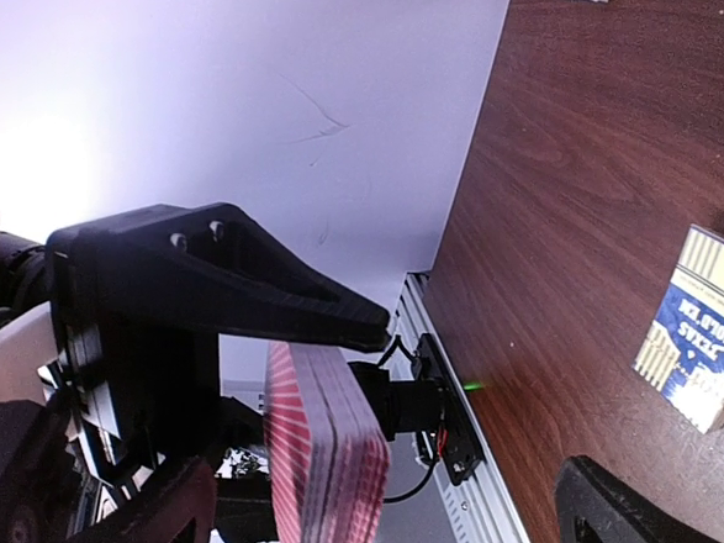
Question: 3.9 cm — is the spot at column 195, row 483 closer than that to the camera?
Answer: no

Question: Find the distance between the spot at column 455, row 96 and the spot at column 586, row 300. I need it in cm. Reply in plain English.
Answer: The vector from the spot at column 455, row 96 to the spot at column 586, row 300 has a length of 31.0 cm.

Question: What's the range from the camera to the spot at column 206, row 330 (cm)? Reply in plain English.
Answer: Along the camera's viewing axis, the spot at column 206, row 330 is 10.3 cm out.

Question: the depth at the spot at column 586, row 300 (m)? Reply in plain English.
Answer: Along the camera's viewing axis, the spot at column 586, row 300 is 0.276 m out.

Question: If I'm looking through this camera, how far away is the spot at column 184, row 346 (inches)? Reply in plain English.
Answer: The spot at column 184, row 346 lies at roughly 5.8 in from the camera.

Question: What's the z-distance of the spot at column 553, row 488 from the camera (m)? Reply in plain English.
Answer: The spot at column 553, row 488 appears at a camera distance of 0.281 m.

